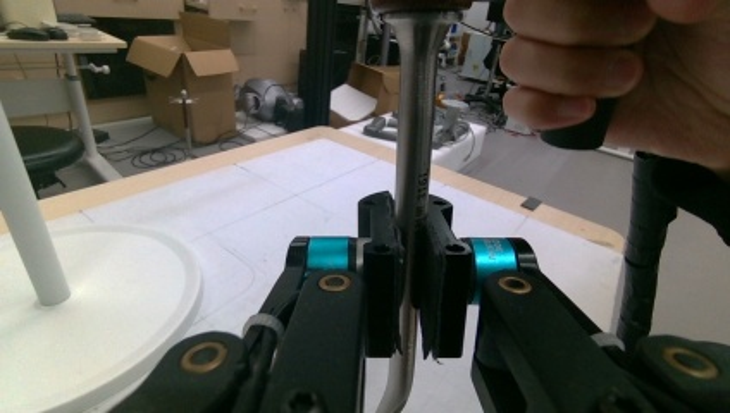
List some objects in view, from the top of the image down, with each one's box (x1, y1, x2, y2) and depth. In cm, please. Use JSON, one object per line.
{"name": "cardboard box", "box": [127, 14, 238, 143], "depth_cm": 194.2}
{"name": "cardboard box", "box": [331, 62, 399, 127], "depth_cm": 257.5}
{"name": "black round stool", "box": [12, 126, 84, 194], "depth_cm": 97.7}
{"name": "white round stand", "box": [0, 225, 201, 413], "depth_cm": 30.4}

